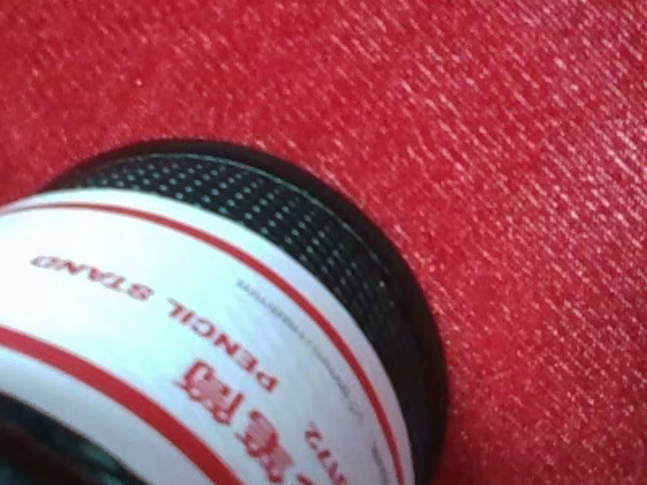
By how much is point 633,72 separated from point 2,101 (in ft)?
0.316

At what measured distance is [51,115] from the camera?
6.10 inches

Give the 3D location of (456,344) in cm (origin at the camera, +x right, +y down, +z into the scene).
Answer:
(2.0, 1.6, 15.1)

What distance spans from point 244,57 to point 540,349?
0.063 m

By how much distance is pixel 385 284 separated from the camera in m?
0.141

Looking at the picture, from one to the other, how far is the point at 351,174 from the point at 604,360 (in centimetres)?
4.7

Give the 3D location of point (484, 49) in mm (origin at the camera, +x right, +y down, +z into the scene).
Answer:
(23, -27, 138)

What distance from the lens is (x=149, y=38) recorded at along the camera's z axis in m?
0.148

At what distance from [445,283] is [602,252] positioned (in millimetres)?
23

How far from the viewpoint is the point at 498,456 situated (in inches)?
6.10

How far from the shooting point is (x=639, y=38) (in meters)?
0.133

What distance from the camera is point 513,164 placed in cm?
14.1

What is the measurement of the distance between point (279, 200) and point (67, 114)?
1.59 inches

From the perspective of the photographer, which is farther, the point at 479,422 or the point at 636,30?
the point at 479,422

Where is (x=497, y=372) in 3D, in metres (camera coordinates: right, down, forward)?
(0.027, 0.020, 0.151)

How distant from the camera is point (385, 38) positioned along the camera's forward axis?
0.140m

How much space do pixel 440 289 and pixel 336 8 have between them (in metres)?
0.045

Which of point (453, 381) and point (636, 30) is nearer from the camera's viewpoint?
point (636, 30)

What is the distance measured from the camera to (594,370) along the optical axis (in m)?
0.148

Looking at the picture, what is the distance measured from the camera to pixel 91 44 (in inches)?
5.90
